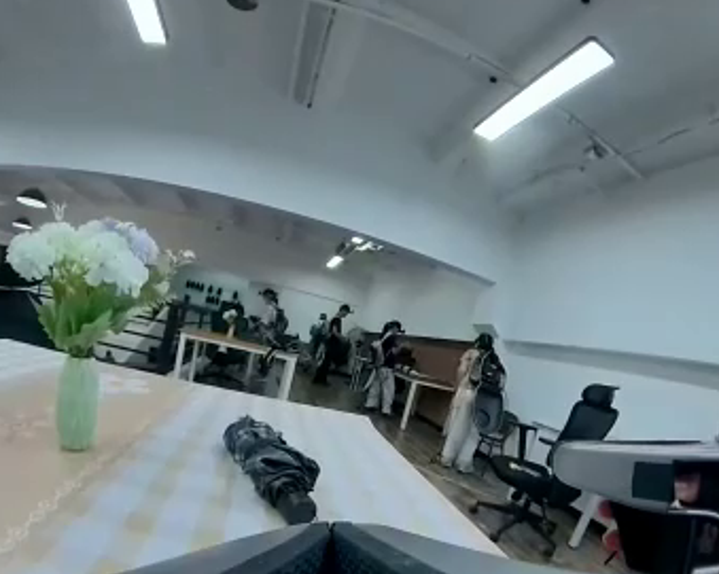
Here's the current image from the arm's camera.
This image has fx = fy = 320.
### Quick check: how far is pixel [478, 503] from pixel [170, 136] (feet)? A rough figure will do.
22 ft

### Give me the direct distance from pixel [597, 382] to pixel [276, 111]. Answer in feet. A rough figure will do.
20 ft

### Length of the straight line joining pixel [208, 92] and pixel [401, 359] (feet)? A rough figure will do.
21 ft

